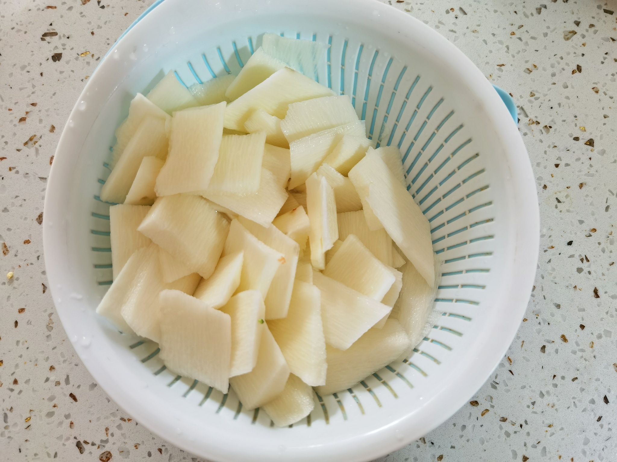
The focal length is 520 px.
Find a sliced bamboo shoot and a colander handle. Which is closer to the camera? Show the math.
Sliced bamboo shoot: pixel (195, 339), depth ≈ 23.3 cm
Colander handle: pixel (508, 103), depth ≈ 26.5 cm
Compare the depths: 23.3 < 26.5
Closer to the camera: sliced bamboo shoot
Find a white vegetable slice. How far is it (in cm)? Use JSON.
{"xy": [397, 214], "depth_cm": 26.3}
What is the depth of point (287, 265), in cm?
24.2
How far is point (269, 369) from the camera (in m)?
0.234
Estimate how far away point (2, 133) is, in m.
0.299
